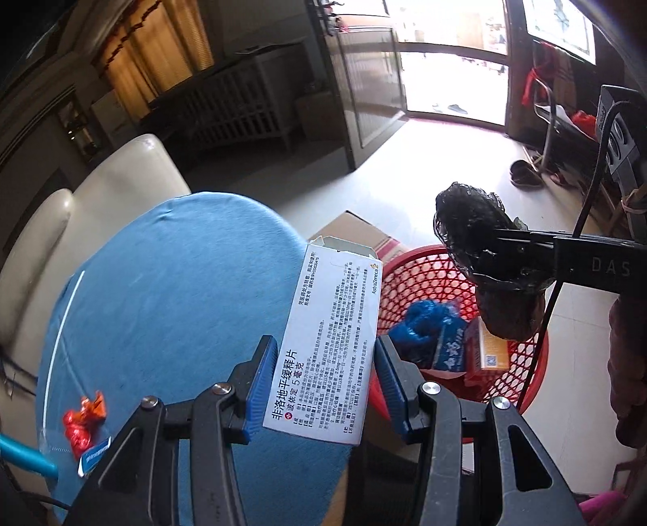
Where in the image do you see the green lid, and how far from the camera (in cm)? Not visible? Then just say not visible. not visible
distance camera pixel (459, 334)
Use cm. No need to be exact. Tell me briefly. Roughly 32 cm.
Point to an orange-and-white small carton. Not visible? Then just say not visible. (489, 352)
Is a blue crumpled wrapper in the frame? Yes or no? Yes
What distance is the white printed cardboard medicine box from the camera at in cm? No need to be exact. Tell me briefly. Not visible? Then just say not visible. The camera is 12 cm from the white printed cardboard medicine box.
